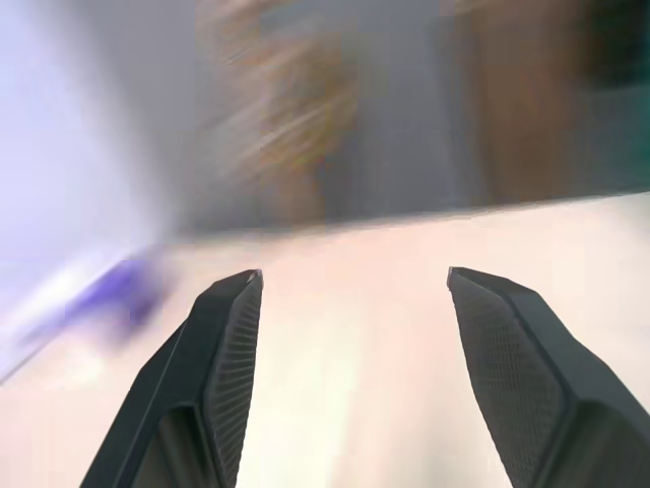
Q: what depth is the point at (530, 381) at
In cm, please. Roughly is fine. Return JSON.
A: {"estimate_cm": 7}
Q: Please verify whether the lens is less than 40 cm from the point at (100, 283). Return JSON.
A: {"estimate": false}
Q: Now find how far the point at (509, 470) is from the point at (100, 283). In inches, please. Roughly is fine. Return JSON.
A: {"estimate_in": 25}
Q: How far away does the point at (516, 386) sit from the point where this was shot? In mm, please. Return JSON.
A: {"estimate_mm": 71}
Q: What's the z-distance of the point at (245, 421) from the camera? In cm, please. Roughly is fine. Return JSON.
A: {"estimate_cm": 8}
